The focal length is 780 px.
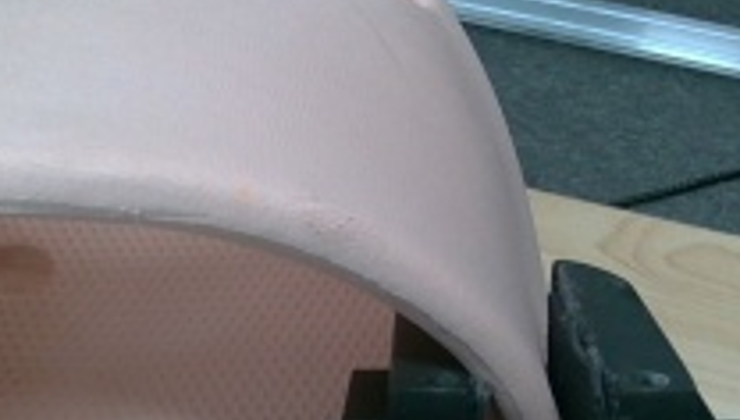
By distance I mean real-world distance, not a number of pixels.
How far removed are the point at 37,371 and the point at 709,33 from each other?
3.976ft

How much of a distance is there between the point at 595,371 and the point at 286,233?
34 millimetres

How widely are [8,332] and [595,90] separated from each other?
3.566ft

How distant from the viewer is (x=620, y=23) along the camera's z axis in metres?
1.20

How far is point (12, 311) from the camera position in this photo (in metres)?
0.17

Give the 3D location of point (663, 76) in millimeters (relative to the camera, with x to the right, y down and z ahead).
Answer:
(444, -201, 1154)

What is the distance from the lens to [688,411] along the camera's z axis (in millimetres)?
71

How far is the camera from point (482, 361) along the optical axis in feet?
0.26

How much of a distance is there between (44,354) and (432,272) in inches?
4.77

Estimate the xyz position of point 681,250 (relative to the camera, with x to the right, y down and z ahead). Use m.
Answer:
(0.139, 0.018, 0.334)

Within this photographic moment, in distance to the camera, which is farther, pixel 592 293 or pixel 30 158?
pixel 592 293

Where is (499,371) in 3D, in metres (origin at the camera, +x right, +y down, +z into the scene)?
(0.014, 0.017, 0.078)

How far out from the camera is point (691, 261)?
0.33 meters

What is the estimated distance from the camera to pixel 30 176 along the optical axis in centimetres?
7.2

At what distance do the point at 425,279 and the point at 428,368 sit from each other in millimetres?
10

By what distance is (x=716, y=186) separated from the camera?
3.465 ft

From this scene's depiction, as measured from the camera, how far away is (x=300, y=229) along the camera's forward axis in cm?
7.3

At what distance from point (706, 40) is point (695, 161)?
0.22 meters

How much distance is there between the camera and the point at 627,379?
7.3 centimetres
